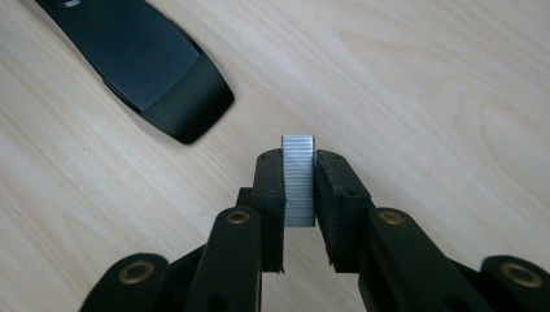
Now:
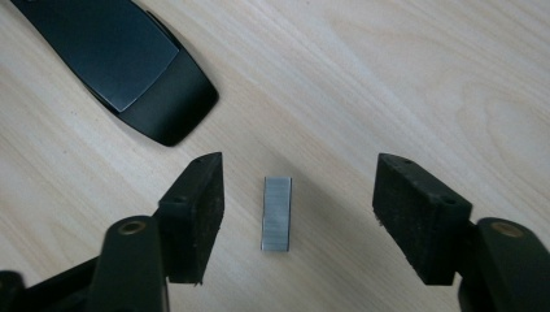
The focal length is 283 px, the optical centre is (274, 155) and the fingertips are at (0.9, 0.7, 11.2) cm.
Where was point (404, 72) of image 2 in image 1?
[405, 80]
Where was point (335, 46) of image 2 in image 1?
[343, 55]
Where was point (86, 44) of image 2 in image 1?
[111, 47]
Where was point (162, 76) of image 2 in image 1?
[183, 78]
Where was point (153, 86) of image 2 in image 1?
[175, 87]
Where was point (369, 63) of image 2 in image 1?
[374, 71]
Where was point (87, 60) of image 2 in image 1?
[112, 62]
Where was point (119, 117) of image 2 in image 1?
[142, 116]
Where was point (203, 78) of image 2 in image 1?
[221, 81]
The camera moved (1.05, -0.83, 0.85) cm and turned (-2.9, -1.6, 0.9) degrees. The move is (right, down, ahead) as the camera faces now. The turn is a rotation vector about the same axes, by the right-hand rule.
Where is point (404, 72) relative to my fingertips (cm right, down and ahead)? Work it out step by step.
Match in image 1: (405, 80)
Lens distortion: small, but the shift is too small to rely on once the turn is undone
Depth by eye ≈ 14.2 cm
Right of the camera = (x - centre x) × depth / focal length = (404 - 274) × 14.2 / 283 = 6.5 cm
Down from the camera = (y - centre y) × depth / focal length = (72 - 155) × 14.2 / 283 = -4.2 cm
From the fingertips = (right, down, depth) - fingertips = (6.5, -4.2, 14.2) - (0.9, 0.7, 11.2) = (5.6, -4.9, 3.0) cm
Is that point where the fingertips would close? no
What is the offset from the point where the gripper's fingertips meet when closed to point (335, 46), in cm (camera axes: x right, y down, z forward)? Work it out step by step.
Match in image 1: (343, 55)
Lens distortion: small
Corrected for the turn = (343, 55) rotated by (2.9, 1.6, -0.9) degrees = (351, 37)
Disparity in x = 351 - 335 = 16 px
Pixels from centre = 351 - 274 = 77 px
Depth = (focal length × move right - pixels from centre × move ahead) / disparity = (283 × 1.05 - 77 × 0.85) / 16 = (297.15 - 65.45) / 16 = 231.7 / 16 = 14.5 cm
Right of the camera = (x - centre x) × depth / focal length = (335 - 274) × 14.5 / 283 = 3.1 cm
Down from the camera = (y - centre y) × depth / focal length = (46 - 155) × 14.5 / 283 = -5.6 cm
From the fingertips = (right, down, depth) - fingertips = (3.1, -5.6, 14.5) - (0.9, 0.7, 11.2) = (2.2, -6.3, 3.3) cm
Is that point where the fingertips would close? no
